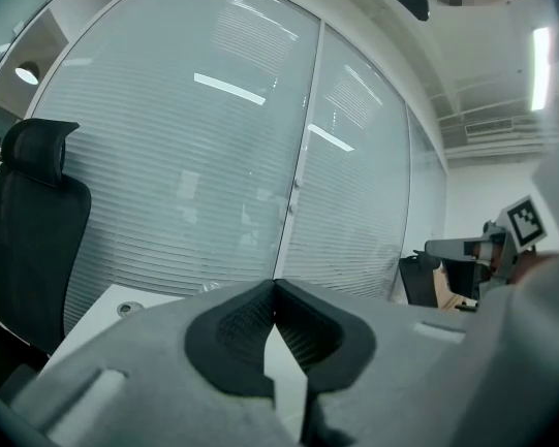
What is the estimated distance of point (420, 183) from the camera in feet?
3.931

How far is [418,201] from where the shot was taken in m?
1.203

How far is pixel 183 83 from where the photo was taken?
33.6cm

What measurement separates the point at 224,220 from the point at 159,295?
0.291 meters

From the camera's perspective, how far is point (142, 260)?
1.241ft

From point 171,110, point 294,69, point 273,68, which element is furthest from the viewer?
point 294,69

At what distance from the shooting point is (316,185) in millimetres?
608

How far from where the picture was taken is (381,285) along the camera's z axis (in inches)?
38.94

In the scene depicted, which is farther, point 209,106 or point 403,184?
point 403,184

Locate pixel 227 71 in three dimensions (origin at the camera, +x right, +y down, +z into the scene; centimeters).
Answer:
(-18.5, -53.7, 38.8)

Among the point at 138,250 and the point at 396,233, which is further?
the point at 396,233

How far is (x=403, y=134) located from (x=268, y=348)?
5.276 ft

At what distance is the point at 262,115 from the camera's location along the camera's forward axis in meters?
0.474

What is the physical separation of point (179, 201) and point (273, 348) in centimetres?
45.3

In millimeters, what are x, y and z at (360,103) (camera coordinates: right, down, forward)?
(480, -689, 696)

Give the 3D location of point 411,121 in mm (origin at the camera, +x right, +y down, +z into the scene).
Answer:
(1349, -988, 1088)

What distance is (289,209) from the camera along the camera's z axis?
21.79 inches

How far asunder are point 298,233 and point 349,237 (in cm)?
31.4

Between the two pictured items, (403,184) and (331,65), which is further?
(403,184)

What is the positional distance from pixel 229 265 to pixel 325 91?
0.869 m

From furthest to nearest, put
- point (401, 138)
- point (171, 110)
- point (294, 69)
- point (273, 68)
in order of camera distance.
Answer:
point (401, 138)
point (294, 69)
point (273, 68)
point (171, 110)

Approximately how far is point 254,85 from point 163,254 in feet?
2.168

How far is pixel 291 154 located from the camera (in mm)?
544
